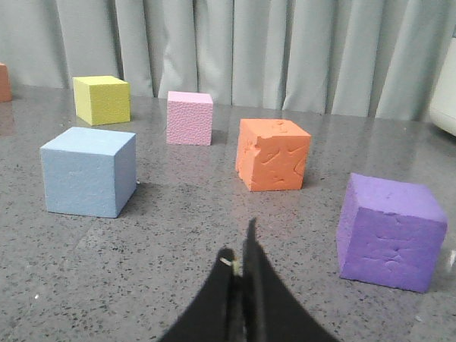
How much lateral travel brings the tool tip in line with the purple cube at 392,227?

101 millimeters right

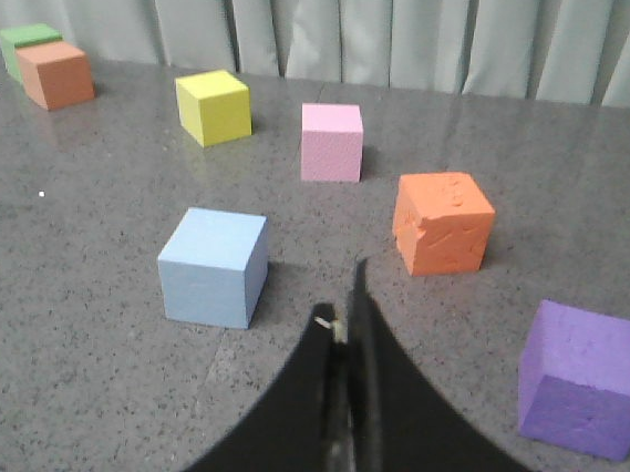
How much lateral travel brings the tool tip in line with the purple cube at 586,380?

131 millimeters right

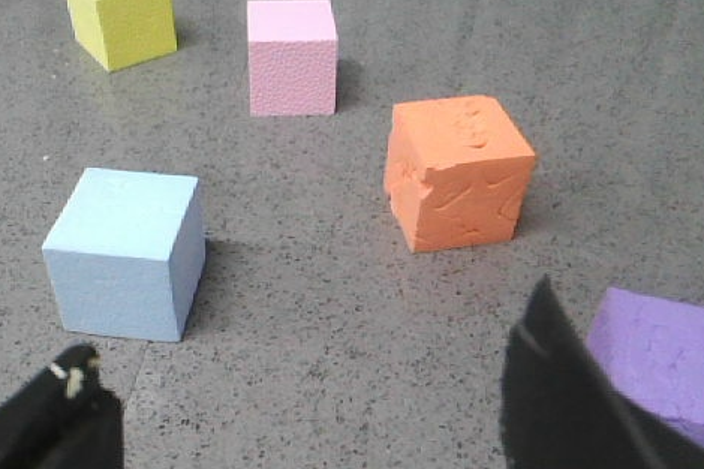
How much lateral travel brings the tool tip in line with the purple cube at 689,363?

149 millimeters right

